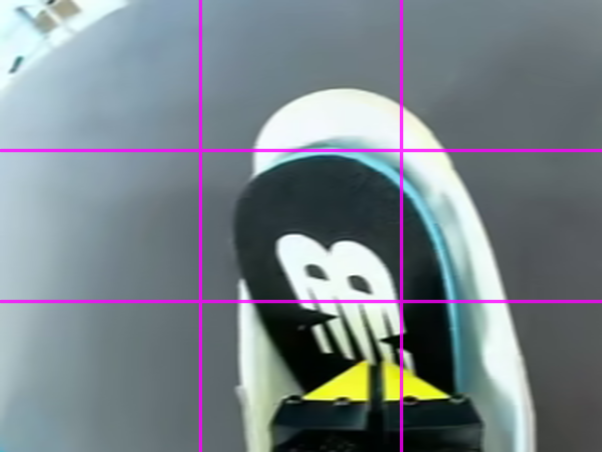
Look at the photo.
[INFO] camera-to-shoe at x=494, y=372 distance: 0.083m.
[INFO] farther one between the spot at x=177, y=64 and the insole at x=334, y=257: The spot at x=177, y=64.
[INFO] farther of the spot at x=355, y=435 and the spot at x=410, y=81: The spot at x=410, y=81.
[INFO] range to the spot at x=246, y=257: 0.101m.
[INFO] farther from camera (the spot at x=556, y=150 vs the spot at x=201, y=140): The spot at x=201, y=140.
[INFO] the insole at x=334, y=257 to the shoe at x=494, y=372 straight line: 0.059m.
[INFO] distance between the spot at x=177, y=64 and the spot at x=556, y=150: 0.324m.
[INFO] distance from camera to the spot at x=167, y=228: 0.235m.
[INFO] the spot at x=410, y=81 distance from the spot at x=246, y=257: 0.178m.
